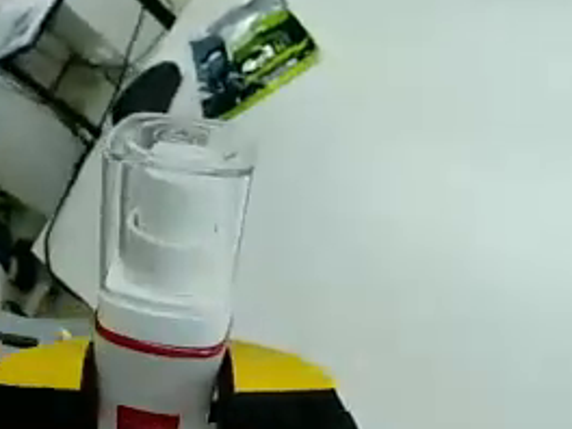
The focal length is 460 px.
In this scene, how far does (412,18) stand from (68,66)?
2.493 metres

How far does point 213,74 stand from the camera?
402 mm

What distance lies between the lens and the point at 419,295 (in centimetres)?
22.4

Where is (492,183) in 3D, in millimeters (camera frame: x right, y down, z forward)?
(112, -12, 229)

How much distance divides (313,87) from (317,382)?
27.2 centimetres

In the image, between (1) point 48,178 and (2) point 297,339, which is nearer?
(2) point 297,339

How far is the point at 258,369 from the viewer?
9.7 cm

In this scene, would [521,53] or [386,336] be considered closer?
[386,336]

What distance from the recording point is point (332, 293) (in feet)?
0.817

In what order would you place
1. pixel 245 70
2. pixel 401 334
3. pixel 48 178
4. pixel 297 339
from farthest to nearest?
pixel 48 178 → pixel 245 70 → pixel 297 339 → pixel 401 334

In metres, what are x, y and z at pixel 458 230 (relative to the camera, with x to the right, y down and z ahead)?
(0.091, 0.011, 0.229)

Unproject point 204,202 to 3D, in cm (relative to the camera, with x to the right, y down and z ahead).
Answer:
(-1.4, -0.2, 8.0)

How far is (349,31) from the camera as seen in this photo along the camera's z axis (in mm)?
340

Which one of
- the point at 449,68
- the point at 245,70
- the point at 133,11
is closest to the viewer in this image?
the point at 449,68

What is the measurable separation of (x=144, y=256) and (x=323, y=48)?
0.303 meters

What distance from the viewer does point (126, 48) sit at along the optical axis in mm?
1831

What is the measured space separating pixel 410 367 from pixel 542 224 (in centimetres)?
9.2

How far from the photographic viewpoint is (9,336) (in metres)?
0.136

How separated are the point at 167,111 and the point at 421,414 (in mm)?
343

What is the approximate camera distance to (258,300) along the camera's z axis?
0.271 meters

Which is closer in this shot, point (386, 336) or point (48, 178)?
point (386, 336)

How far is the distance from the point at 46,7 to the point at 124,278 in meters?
0.522

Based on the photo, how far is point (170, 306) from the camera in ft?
0.285
